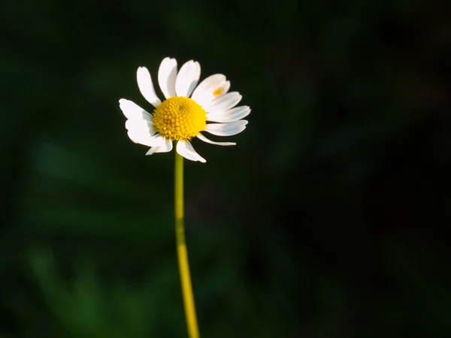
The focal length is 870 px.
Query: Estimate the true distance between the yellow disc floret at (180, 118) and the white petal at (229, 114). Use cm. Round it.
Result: About 1 cm apart.
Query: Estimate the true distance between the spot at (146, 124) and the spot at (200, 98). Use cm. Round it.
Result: About 1 cm apart.
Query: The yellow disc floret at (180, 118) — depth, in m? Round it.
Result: It's 0.14 m away.
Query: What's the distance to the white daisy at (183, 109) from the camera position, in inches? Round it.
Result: The white daisy at (183, 109) sits about 6 in away.
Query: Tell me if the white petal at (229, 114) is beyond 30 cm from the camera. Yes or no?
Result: No
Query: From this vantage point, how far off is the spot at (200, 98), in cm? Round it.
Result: I'd estimate 15 cm.
